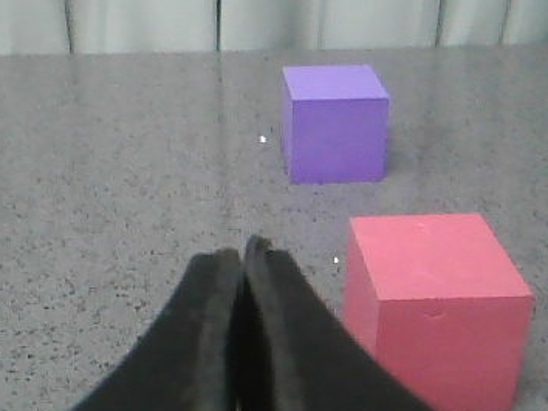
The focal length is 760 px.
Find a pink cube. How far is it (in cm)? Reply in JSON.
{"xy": [440, 303], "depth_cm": 29.0}
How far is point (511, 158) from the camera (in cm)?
51.9
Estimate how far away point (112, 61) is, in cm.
70.9
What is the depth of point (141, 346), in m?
0.087
